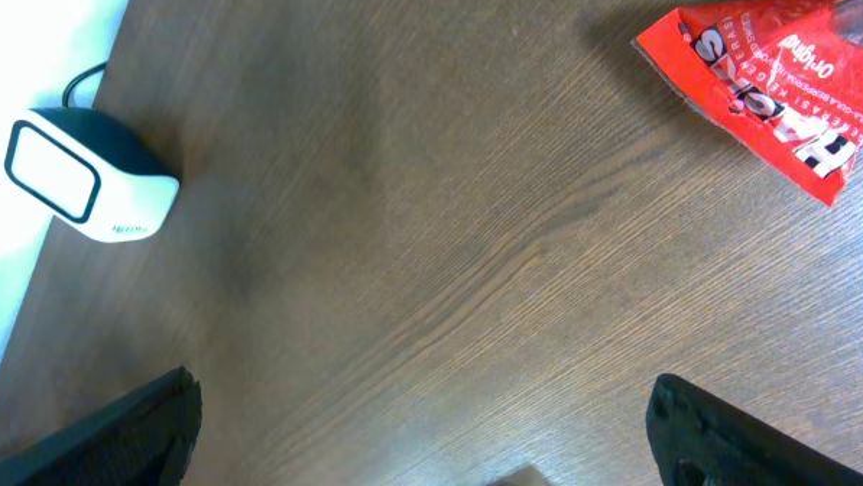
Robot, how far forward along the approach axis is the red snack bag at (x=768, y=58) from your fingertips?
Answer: About 14.9 centimetres
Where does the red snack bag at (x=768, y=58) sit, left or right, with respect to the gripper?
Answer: Right
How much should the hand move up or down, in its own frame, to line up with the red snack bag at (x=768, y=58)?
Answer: Up 5.2 centimetres
